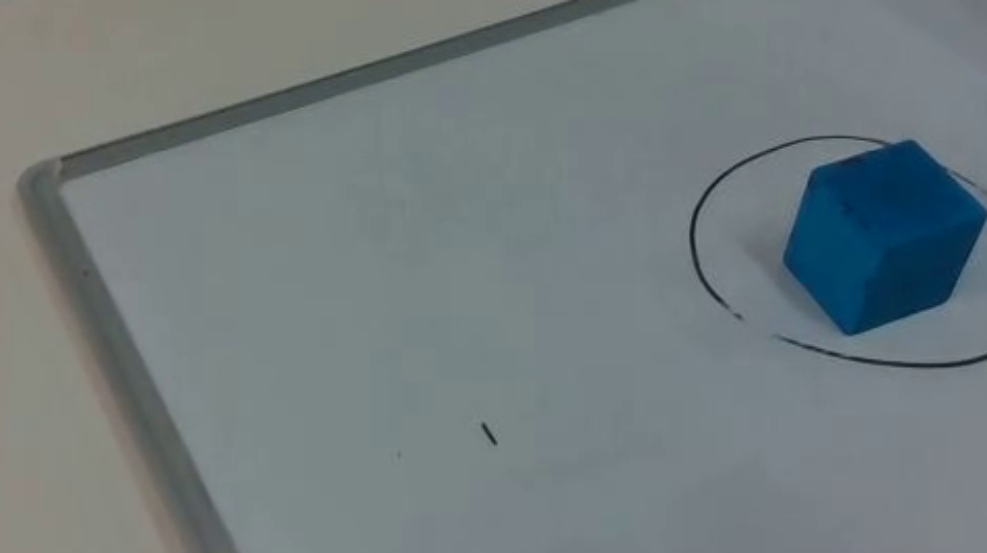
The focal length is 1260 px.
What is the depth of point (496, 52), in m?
0.653
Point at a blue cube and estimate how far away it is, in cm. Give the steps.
Position in the image: (886, 228)
Edge pixels: (814, 170), (944, 300)
Apparent size = sqrt((944 - 814)**2 + (300 - 170)**2) = 184 px
Physical size ~ 7.7 cm
Depth = focal length * physical size / apparent size = 1260 * 7.7 / 184 = 52.7 cm
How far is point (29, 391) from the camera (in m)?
0.507
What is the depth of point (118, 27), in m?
0.677
